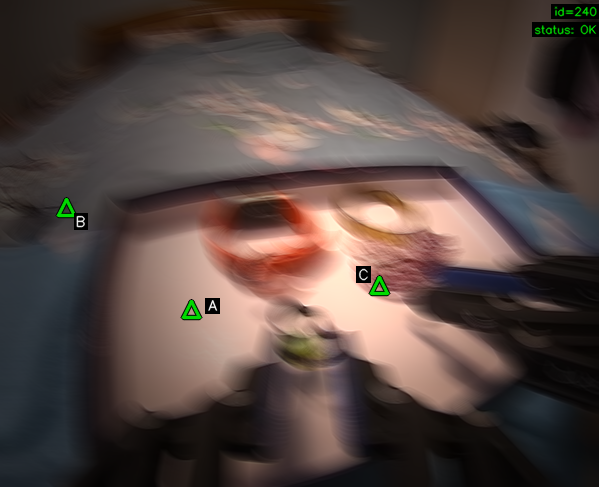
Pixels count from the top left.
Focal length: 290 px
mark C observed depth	6.7 in
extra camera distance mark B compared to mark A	6.7 in
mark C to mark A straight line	4.3 in
